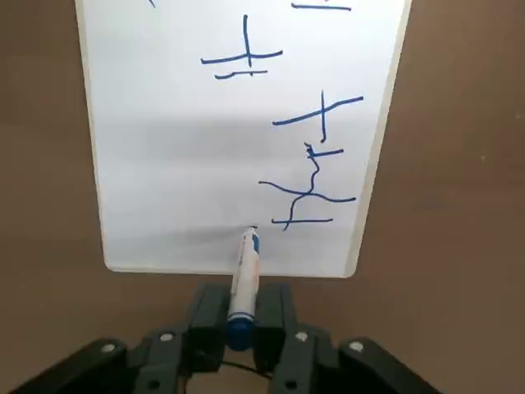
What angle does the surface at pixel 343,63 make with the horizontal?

About 1°

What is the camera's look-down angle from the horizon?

About 69°

